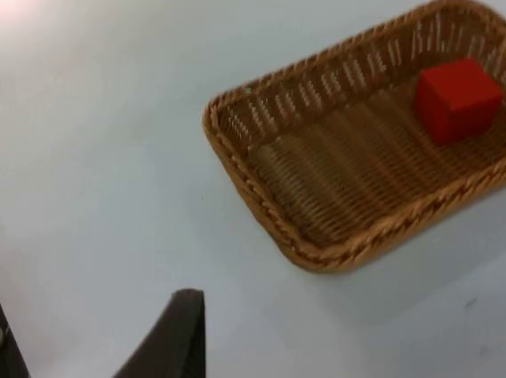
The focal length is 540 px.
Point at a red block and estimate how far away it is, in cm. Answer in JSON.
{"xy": [457, 98], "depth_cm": 45.8}
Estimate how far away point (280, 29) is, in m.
0.632
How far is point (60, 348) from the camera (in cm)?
43.5
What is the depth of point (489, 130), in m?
0.502
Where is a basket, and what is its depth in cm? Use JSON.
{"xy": [321, 145], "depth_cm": 51.2}
